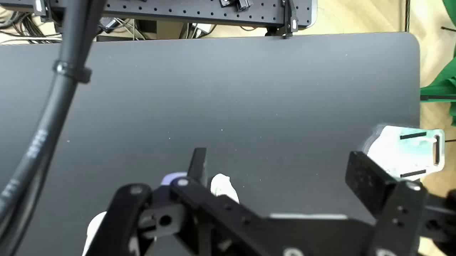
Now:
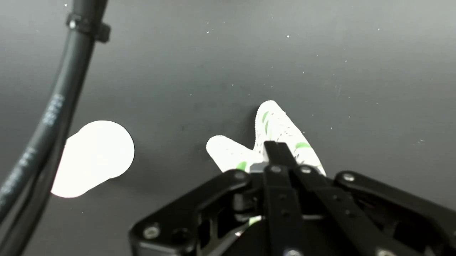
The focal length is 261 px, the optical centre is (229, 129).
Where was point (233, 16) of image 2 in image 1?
[184, 124]
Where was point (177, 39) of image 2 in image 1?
[149, 147]
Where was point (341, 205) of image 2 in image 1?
on the gripper
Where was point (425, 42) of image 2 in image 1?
[306, 115]
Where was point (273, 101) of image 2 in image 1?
[220, 171]
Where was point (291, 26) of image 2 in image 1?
[222, 123]
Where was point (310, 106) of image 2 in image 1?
[244, 169]
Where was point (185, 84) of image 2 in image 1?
[160, 174]
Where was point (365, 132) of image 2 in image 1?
[282, 177]
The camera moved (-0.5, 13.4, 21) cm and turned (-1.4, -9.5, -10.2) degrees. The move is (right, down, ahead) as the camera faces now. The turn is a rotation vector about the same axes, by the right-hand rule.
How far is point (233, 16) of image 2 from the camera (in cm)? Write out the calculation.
Same point in image 1: (184, 124)
Lens distortion: small
Without the rotation = (184, 124) rotated by (1.4, 9.5, 10.2) degrees = (230, 114)
Shift in y = 114 - 16 = 98 px
Pixels from centre = 114 - 129 = -15 px
Depth = (focal length · move down - pixels from centre · move ahead) / shift = (261 · 13.4 - (-15) · 21) / 98 = (3497.4 - (-315)) / 98 = 3812.4 / 98 = 38.9 cm
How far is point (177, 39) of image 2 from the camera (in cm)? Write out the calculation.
Same point in image 1: (149, 147)
Lens distortion: small
Without the rotation = (149, 147) rotated by (1.4, 9.5, 10.2) degrees = (193, 130)
Shift in y = 130 - 39 = 91 px
Pixels from centre = 130 - 129 = 1 px
Depth = (focal length · move down - pixels from centre · move ahead) / shift = (261 · 13.4 - 1 · 21) / 91 = (3497.4 - 21) / 91 = 3476.4 / 91 = 38.2 cm
